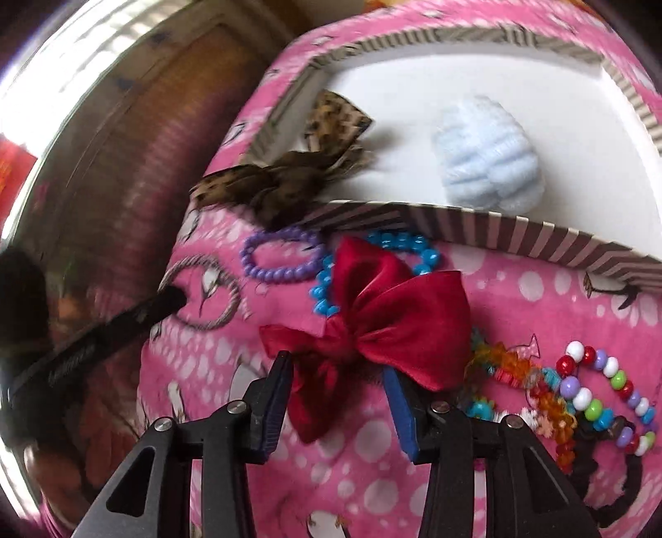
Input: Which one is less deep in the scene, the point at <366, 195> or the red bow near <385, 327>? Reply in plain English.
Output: For the point at <366, 195> versus the red bow near <385, 327>, closer to the camera is the red bow near <385, 327>.
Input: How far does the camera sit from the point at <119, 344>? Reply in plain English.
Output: The camera's distance to the point at <119, 344> comes out to 10.2 centimeters.
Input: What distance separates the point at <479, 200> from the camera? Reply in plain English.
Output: The distance between the lens and the point at <479, 200> is 9.1 centimeters.
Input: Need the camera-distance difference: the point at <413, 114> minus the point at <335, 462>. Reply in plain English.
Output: Taking the point at <335, 462> as the reference, the point at <413, 114> is farther away by 3.2 centimeters.
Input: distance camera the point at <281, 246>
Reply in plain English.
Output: The z-distance from the camera to the point at <281, 246> is 18.1 centimeters.
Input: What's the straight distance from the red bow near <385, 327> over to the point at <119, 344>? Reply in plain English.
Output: The actual distance between the red bow near <385, 327> and the point at <119, 344> is close to 13.9 centimeters.
